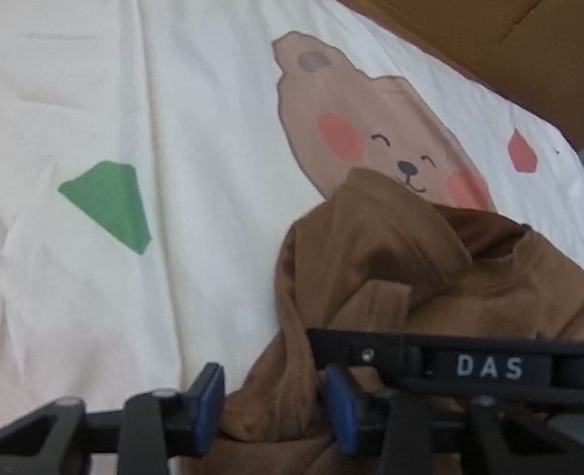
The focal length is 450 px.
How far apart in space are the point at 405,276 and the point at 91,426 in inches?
6.94

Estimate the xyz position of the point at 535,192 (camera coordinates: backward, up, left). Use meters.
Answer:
(-0.426, 0.053, -0.265)

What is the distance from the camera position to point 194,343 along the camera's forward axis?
179 mm

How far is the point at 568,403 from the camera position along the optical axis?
9.9 centimetres

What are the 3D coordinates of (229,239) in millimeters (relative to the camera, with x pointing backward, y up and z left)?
(-214, -1, 30)

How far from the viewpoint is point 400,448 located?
70mm

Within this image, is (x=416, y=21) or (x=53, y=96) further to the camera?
(x=416, y=21)

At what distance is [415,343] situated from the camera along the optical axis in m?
0.135

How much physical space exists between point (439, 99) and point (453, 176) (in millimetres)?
118

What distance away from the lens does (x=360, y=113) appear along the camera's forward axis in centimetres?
31.6

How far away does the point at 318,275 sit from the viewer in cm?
21.0

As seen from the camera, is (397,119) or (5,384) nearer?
(5,384)

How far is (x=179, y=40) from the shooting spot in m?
0.263

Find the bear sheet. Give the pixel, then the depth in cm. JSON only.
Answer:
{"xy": [40, 99], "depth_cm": 19.5}

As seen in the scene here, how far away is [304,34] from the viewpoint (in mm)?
337

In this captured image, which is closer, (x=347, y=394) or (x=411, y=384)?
(x=347, y=394)

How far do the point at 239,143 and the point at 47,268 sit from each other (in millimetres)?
128

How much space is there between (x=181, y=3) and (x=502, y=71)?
441 mm
